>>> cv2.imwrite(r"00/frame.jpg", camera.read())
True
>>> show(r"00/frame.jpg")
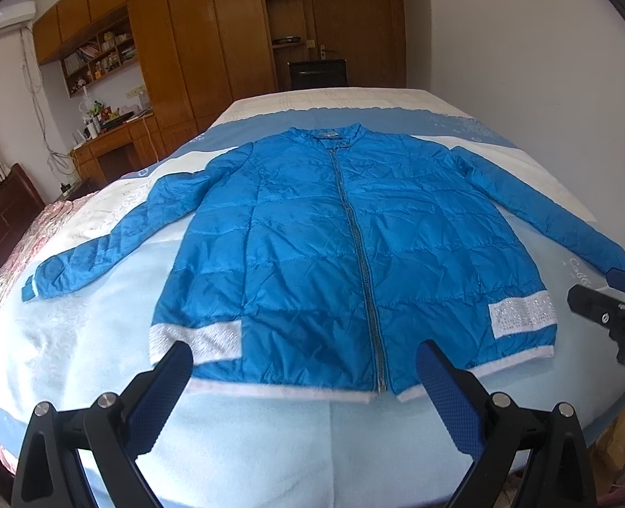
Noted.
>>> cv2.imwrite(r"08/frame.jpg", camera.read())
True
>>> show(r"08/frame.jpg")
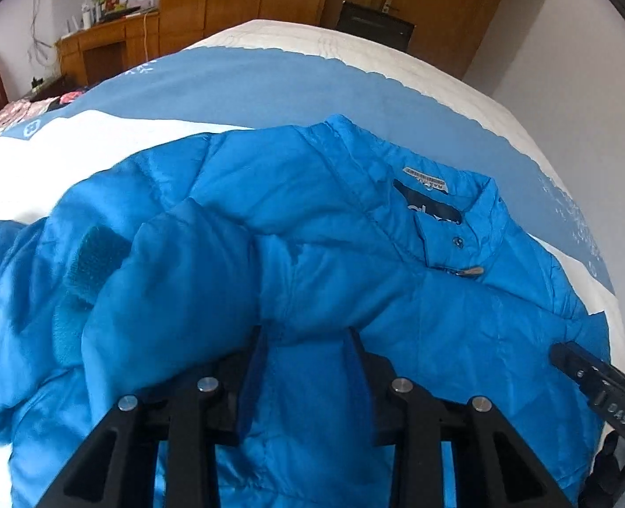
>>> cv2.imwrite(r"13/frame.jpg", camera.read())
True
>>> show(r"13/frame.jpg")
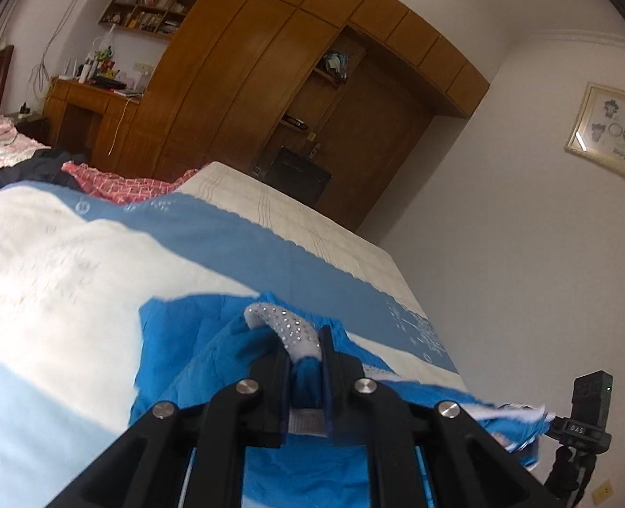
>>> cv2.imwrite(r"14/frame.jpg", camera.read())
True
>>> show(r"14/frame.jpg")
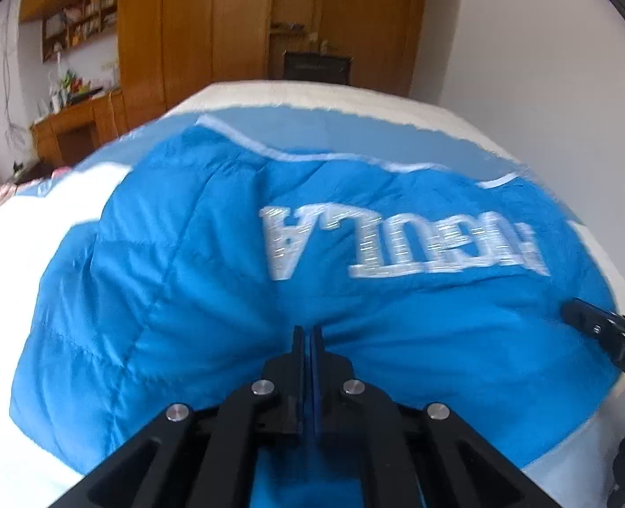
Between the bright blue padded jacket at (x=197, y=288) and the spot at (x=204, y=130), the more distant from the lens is the spot at (x=204, y=130).
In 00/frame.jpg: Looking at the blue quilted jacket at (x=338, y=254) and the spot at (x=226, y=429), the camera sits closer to the spot at (x=226, y=429).
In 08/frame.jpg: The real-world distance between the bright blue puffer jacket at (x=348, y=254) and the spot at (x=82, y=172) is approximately 0.214 metres.
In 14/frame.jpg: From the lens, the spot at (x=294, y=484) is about 0.068 metres away.
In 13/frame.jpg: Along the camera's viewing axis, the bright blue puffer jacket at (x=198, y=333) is 0.293 metres out.
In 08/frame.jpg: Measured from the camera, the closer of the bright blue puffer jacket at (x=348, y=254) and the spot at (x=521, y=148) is the bright blue puffer jacket at (x=348, y=254).
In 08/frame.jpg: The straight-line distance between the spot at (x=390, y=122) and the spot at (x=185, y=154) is 0.236 metres.
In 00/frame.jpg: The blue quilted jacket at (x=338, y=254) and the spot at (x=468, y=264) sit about 0.140 metres from each other.
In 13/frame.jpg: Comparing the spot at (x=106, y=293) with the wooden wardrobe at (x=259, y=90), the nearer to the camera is the spot at (x=106, y=293).
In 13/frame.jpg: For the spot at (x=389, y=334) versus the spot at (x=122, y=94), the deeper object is the spot at (x=122, y=94).
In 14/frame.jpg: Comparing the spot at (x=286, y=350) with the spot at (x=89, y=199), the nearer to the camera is the spot at (x=286, y=350).
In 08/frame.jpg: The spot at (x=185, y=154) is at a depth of 0.146 metres.
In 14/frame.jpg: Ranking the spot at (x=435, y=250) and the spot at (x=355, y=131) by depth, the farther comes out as the spot at (x=355, y=131).
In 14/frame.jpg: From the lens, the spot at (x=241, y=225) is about 0.132 metres away.
